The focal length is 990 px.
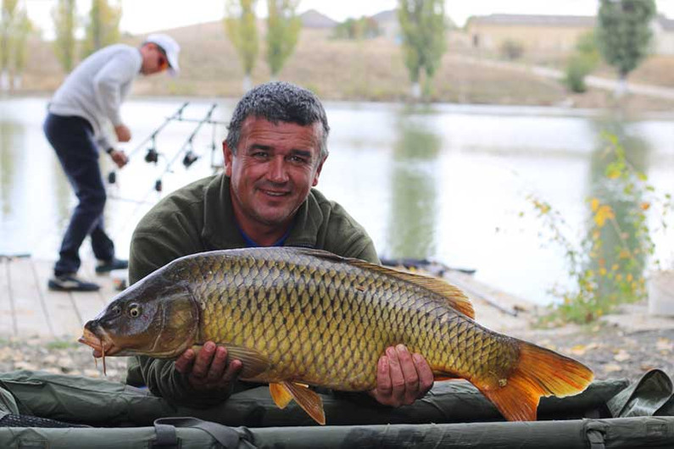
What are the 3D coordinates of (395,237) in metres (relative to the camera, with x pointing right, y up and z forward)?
(0.47, -0.11, 8.03)

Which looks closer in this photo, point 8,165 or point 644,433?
point 644,433

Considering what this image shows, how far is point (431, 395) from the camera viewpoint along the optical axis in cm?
211

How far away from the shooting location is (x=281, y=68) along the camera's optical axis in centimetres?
3753

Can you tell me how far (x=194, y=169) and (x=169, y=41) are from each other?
17.5 feet

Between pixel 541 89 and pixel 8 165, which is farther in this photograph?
pixel 541 89

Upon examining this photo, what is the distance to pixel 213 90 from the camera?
36.0 m

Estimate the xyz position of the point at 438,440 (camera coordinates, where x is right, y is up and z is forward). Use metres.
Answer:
(0.17, -0.37, 1.71)

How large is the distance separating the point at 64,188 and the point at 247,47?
25.8 meters

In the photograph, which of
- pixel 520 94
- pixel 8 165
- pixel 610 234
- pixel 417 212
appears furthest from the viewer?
pixel 520 94

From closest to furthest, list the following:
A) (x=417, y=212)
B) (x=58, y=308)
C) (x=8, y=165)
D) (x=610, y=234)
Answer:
(x=58, y=308)
(x=610, y=234)
(x=417, y=212)
(x=8, y=165)

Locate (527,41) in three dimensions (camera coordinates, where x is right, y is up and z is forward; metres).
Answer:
(13.88, 13.30, 72.31)

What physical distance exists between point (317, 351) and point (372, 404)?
0.34 meters

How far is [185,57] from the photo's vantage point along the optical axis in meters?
42.7

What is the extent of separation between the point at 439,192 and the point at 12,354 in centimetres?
804

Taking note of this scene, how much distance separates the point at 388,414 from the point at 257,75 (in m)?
38.9

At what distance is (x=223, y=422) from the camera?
1941 millimetres

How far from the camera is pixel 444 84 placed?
135 feet

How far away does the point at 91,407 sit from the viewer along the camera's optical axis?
1972mm

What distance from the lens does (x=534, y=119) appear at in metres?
29.2

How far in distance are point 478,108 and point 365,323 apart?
33.5m

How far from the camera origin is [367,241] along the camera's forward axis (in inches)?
84.9

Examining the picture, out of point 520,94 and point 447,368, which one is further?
point 520,94
